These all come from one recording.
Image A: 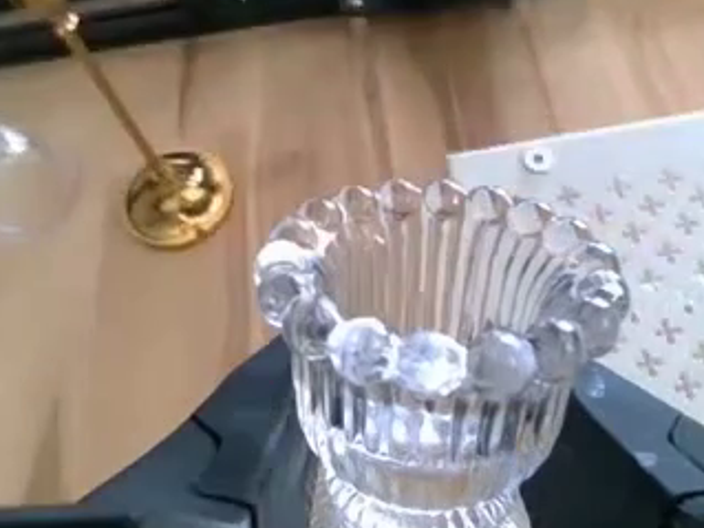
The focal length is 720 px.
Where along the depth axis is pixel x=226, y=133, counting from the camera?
17.7 inches
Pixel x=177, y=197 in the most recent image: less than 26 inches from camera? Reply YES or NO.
YES
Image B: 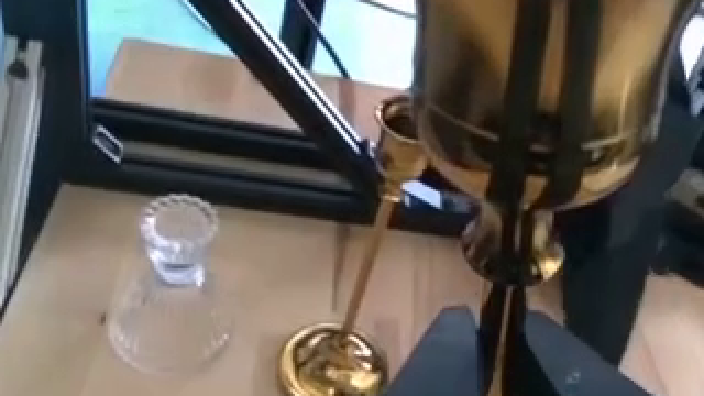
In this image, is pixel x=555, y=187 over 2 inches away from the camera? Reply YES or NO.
YES
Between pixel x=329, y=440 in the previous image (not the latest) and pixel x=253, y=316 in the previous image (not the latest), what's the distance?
12.4 inches
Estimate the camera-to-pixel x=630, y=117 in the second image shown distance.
3.1 inches
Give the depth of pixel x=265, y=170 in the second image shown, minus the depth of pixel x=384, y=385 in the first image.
18.7 inches
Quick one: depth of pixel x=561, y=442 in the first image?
3.2 inches
